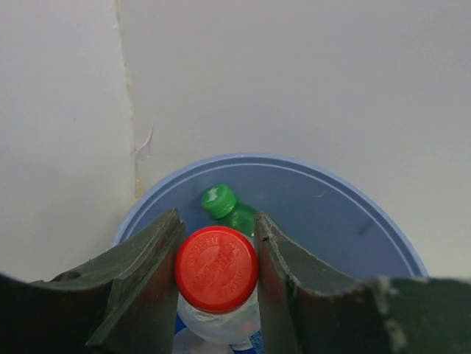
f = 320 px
> Someone sharing the camera's viewpoint is told to glance toward the blue bin at (327, 217). With 12 o'clock straight ahead, should they glance nearer 3 o'clock or 9 o'clock?
3 o'clock
> Of the statements the green bottle at (232, 214) is nearer or the red cap at (215, 261) is nearer, regarding closeness to the lens, which one is an error?
the green bottle is nearer
